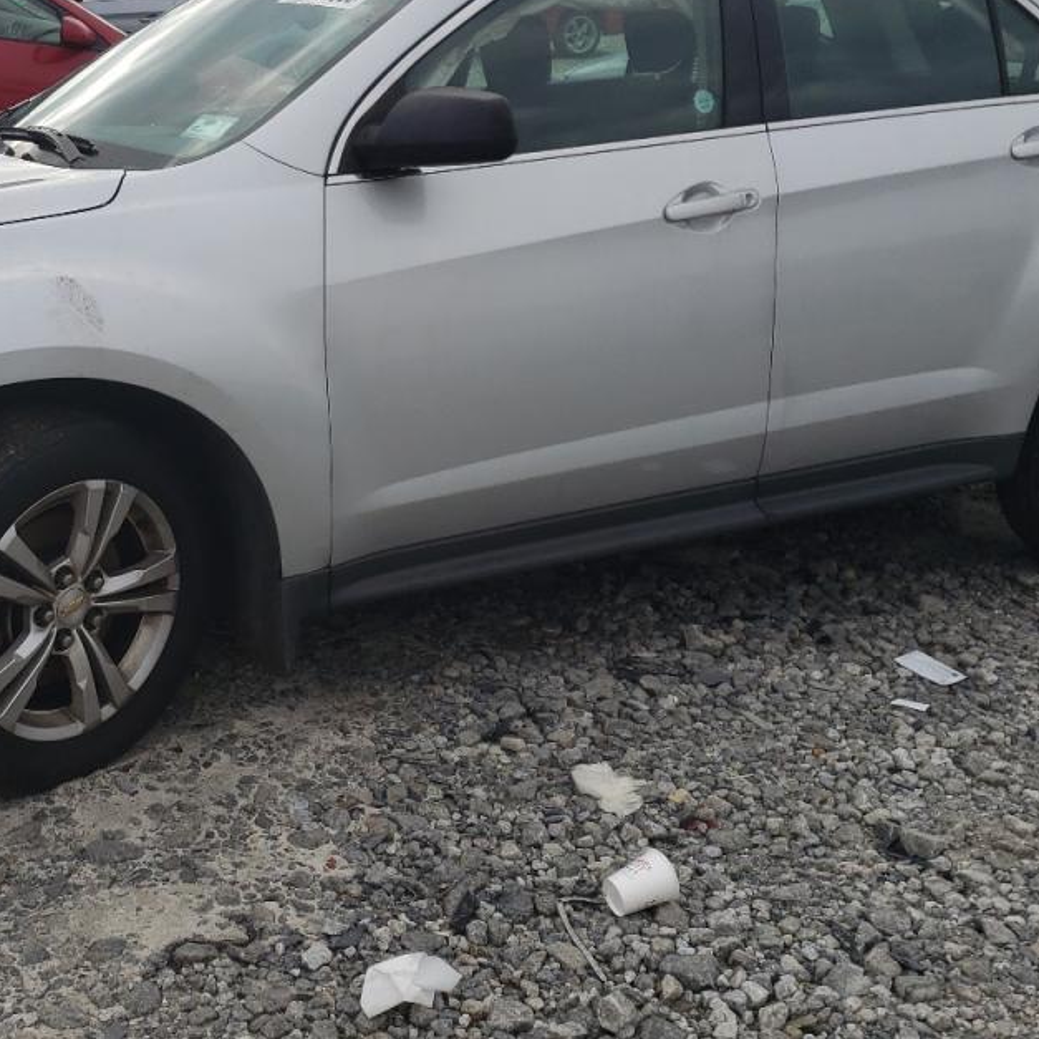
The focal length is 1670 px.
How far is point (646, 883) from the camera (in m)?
2.963
